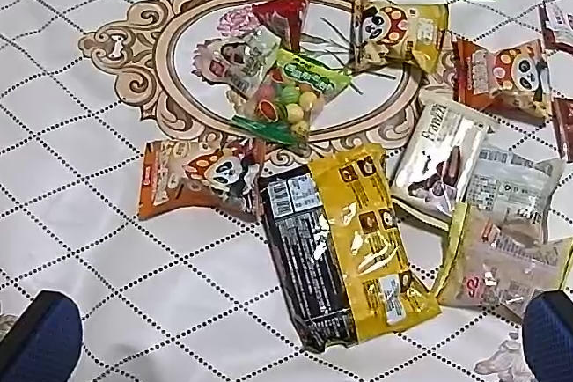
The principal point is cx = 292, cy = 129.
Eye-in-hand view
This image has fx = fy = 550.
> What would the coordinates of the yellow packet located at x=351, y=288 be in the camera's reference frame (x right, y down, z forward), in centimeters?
(3.8, 11.8, 40.2)
